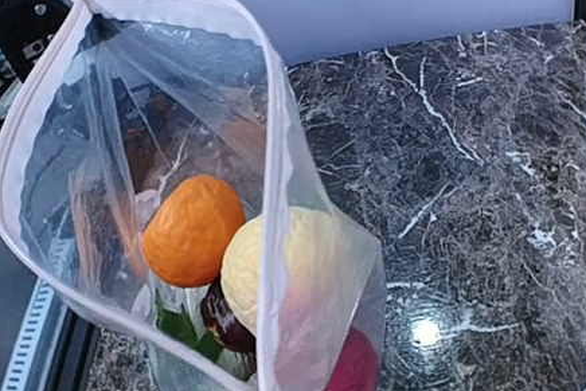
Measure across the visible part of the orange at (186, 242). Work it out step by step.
Actual size ~ 7.1 cm
Edges: (167, 282), (218, 179)
Size in pixels = sqrt((218 - 167)**2 + (282 - 179)**2) = 115 px
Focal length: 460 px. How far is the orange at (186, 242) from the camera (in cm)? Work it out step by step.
Depth = focal length * actual size / size in pixels = 460 * 7.1 / 115 = 28.4 cm
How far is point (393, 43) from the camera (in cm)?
73.0
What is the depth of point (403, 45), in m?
0.680
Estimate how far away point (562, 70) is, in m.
0.544
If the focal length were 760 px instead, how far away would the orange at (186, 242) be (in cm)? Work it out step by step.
Depth = focal length * actual size / size in pixels = 760 * 7.1 / 115 = 46.9 cm
